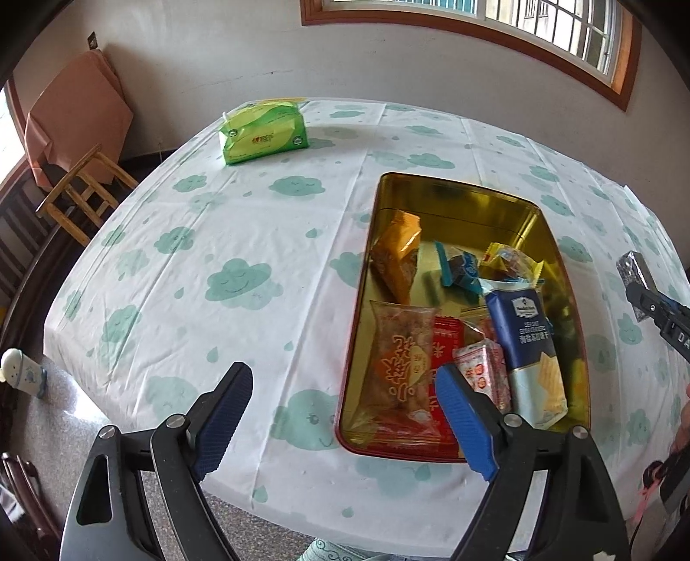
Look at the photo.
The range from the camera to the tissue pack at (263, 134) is 33.7 centimetres.
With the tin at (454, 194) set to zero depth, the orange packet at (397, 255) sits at -5.1 centimetres.
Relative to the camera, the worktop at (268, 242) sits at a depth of 26.2 centimetres.
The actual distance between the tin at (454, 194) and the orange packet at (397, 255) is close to 11.2 centimetres.
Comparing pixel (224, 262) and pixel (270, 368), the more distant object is pixel (224, 262).
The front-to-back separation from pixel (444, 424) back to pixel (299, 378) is 4.8 centimetres.
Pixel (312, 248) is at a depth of 25.4 centimetres.
